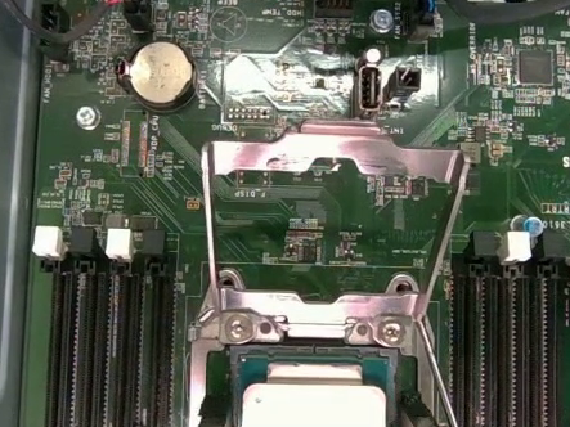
1. How broad is the chip near (535, 70)? Report lengths in cm. Roughly is fine.
1 cm
